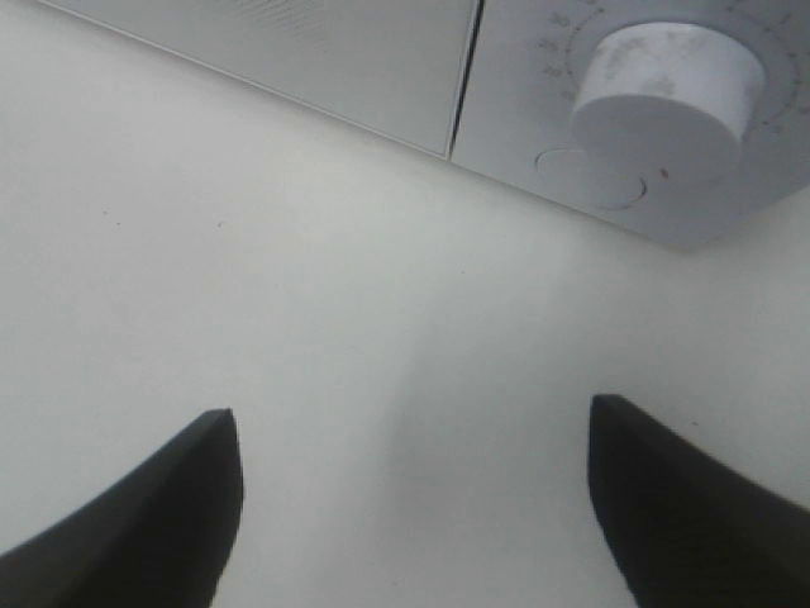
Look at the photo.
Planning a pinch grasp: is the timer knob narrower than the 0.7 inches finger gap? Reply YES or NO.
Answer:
NO.
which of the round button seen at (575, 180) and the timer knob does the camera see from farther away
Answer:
The round button.
